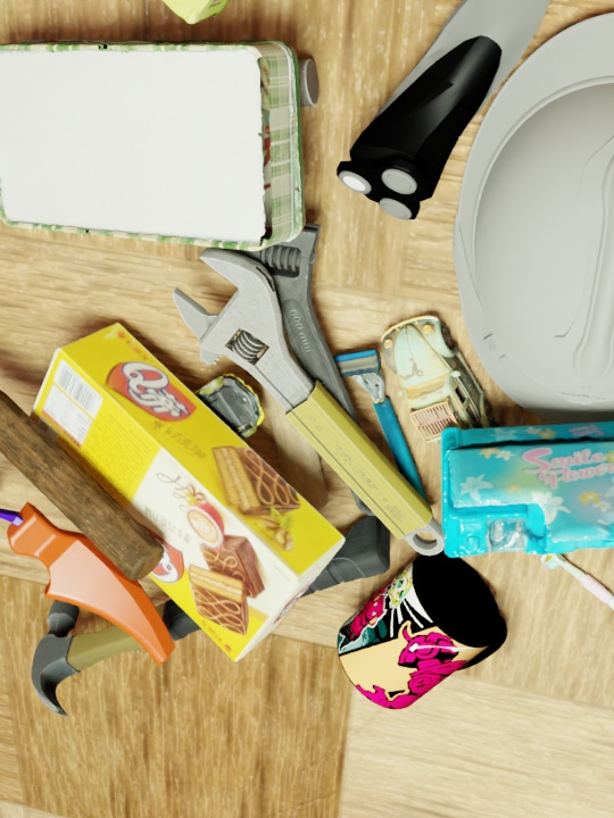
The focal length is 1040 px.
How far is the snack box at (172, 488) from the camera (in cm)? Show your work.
Edge pixels: (50, 362), (293, 605)
Actual size ~ 24.2 cm
Size in the image = sqrt((293 - 50)**2 + (605 - 362)**2) = 344 px
Depth = focal length * actual size / size in the image = 1040 * 24.2 / 344 = 73.2 cm
